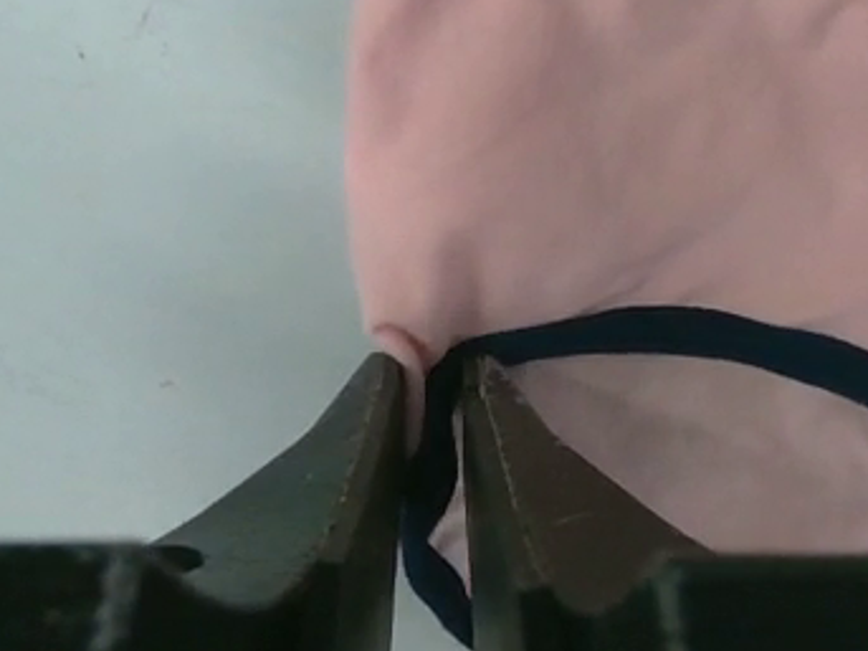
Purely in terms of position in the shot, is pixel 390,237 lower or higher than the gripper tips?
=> Higher.
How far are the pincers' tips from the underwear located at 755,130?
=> 0.059 m.
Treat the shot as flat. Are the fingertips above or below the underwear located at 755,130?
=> Below.
